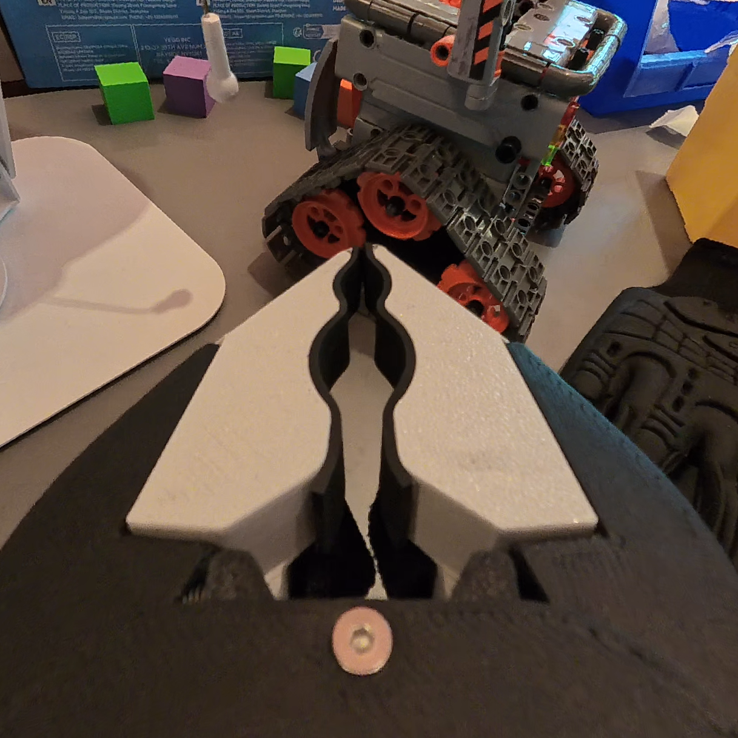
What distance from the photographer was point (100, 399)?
18.7cm

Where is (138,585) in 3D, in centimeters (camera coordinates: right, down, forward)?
(-2.7, 2.4, 6.2)

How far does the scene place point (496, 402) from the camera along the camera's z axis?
8.4 centimetres

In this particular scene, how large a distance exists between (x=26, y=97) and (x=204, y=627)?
0.358 m

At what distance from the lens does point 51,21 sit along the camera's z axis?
0.259m

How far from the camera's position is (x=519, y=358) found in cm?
9.3

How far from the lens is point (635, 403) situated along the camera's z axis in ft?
0.625

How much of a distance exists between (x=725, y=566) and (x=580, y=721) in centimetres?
3.0

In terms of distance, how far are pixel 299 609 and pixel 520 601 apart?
26mm

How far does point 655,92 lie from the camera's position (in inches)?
13.94

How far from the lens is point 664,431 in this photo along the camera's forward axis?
18.3 centimetres

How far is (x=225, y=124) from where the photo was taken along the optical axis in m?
0.295

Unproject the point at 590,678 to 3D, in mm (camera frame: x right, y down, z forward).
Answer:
(21, 29, 51)

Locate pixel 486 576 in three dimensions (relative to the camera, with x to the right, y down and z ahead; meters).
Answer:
(0.014, 0.024, 0.062)

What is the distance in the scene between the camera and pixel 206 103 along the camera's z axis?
28.9 cm

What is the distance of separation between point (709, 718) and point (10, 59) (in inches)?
17.33
